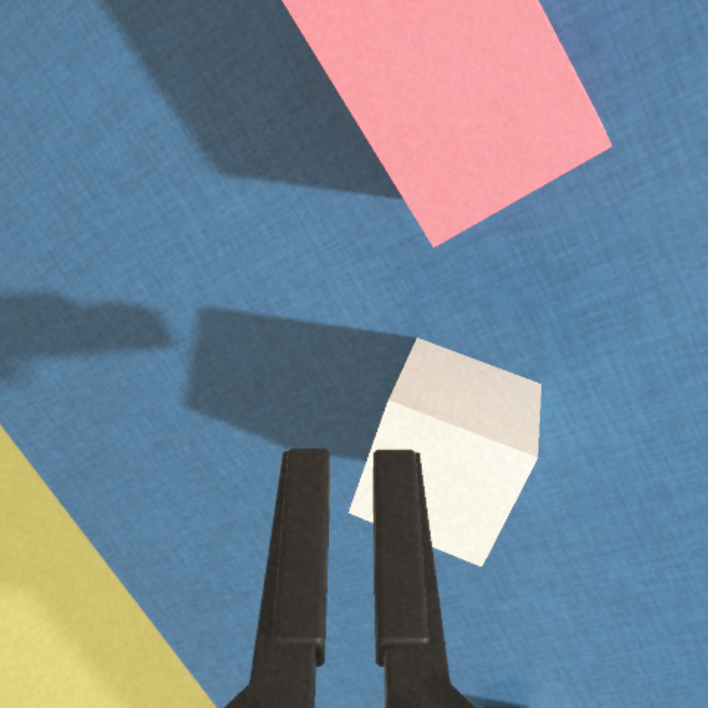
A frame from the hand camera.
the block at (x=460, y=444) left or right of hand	right
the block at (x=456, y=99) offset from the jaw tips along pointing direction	3 centimetres
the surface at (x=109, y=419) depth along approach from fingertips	5 centimetres
